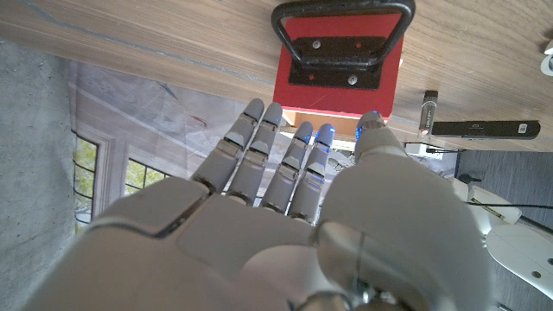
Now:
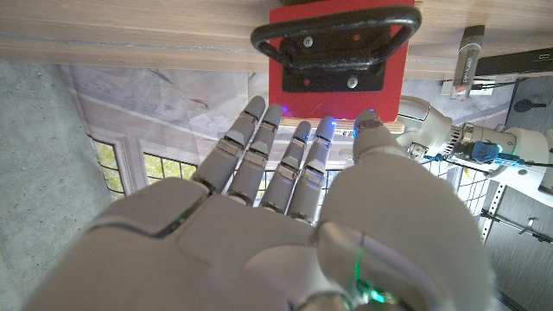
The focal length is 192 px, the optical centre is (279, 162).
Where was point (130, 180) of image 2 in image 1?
[104, 184]
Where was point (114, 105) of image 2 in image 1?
[112, 107]
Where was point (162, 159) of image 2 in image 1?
[146, 168]
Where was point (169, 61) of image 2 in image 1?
[184, 77]
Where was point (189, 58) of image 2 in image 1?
[205, 77]
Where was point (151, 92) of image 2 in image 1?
[154, 102]
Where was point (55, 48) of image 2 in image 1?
[84, 42]
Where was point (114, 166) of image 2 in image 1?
[91, 167]
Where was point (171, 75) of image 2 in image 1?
[178, 91]
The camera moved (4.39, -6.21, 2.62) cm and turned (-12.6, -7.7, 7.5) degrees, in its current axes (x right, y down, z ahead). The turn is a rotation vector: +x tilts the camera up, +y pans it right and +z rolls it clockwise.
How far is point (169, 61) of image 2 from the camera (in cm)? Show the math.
Same point in image 1: (184, 77)
Lens distortion: small, but non-square pixels can throw off triangulation
Depth ≈ 45.0 cm
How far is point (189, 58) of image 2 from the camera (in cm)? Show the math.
Same point in image 1: (205, 77)
Lens distortion: small, but non-square pixels can throw off triangulation
Depth ≈ 41.2 cm
